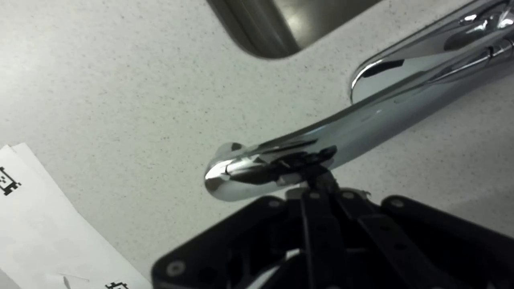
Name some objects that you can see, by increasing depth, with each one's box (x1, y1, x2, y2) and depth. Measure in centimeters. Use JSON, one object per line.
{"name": "stainless steel sink", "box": [209, 0, 380, 58], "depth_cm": 25.1}
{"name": "white paper sheet", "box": [0, 144, 151, 289], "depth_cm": 42.2}

